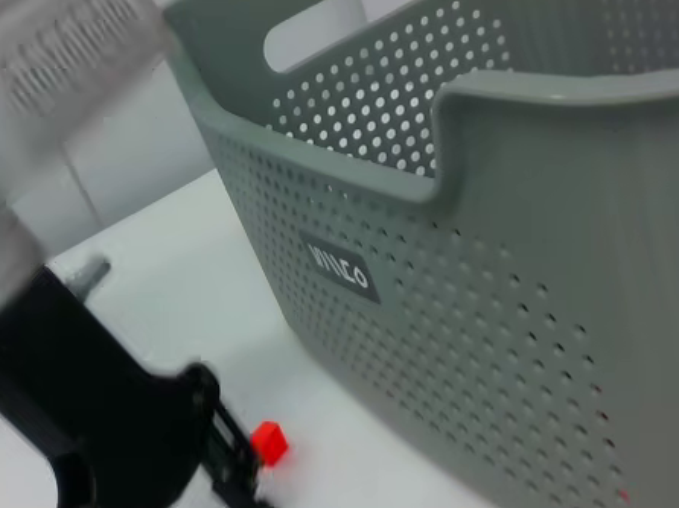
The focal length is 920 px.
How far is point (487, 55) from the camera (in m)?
0.534
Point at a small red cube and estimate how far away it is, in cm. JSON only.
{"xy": [270, 443], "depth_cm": 41.9}
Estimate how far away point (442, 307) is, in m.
0.282
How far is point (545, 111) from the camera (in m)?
0.186
